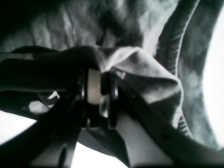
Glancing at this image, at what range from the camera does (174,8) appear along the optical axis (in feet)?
0.425

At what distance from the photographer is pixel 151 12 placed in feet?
0.434

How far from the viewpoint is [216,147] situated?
14.5cm

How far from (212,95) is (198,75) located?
21 mm

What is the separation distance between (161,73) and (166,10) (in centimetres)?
5.6

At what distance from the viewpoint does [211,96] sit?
13.7cm

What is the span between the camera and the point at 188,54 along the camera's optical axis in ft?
0.436

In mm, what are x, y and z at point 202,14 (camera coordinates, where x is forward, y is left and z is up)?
(125, -74, 57)

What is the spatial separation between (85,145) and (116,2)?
168 millimetres

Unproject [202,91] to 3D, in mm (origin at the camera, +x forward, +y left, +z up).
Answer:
(139, -81, -7)

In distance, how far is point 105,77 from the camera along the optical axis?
0.332ft

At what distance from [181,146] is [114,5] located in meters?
0.130

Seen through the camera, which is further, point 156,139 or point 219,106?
point 219,106

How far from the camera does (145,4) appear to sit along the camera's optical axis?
0.133 meters

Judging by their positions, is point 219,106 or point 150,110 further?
point 219,106

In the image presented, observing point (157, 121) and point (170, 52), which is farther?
point (170, 52)

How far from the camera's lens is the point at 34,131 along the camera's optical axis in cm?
5.9
